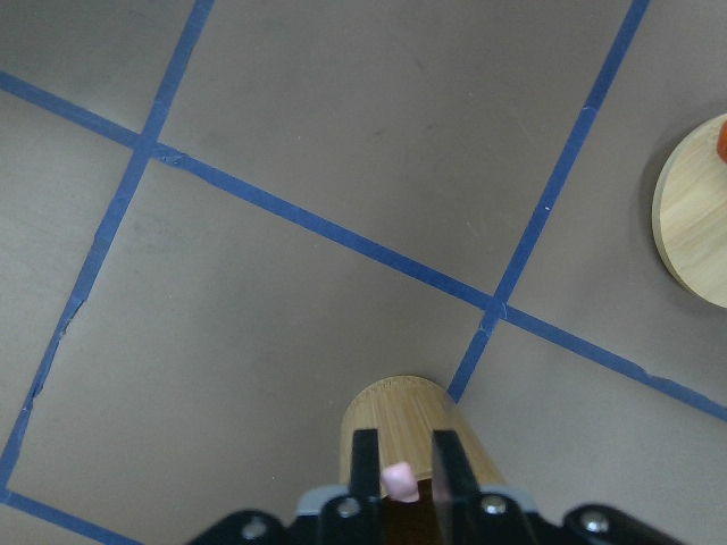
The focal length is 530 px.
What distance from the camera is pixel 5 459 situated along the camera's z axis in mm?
329

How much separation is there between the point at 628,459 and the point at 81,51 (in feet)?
1.396

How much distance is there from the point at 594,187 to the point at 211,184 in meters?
0.236

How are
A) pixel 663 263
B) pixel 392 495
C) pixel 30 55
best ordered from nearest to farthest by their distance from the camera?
pixel 392 495, pixel 30 55, pixel 663 263

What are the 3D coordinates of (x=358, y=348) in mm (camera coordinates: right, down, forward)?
(-5, 47, 332)

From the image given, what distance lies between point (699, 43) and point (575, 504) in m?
0.304

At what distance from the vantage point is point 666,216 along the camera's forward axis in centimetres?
32.2

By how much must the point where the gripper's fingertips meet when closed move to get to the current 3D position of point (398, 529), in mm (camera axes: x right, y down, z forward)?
(0, 37, 34)

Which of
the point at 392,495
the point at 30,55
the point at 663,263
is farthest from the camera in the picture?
the point at 663,263

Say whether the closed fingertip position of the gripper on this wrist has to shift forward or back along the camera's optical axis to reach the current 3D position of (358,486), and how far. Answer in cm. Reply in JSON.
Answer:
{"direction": "back", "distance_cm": 3.6}

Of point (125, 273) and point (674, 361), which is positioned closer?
point (125, 273)

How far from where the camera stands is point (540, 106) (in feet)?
1.060

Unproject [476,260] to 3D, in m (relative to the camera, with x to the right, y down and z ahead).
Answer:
(0.069, -0.008, 0.330)

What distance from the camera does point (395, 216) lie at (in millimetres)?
325

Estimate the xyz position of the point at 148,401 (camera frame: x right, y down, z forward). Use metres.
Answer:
(-0.136, 0.080, 0.329)

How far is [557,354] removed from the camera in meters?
0.339

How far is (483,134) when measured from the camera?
32.3cm

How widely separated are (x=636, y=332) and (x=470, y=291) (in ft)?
0.367

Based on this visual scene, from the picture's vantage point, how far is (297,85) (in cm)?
31.5

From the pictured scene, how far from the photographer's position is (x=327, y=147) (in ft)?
1.048

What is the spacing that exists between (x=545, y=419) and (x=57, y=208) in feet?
1.085

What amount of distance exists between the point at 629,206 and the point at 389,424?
205mm

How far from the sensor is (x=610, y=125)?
32.6cm

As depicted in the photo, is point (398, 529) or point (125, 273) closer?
point (398, 529)

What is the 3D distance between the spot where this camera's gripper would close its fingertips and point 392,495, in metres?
0.024

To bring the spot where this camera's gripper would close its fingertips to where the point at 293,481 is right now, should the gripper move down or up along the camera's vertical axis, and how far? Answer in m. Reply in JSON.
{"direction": "down", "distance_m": 0.077}
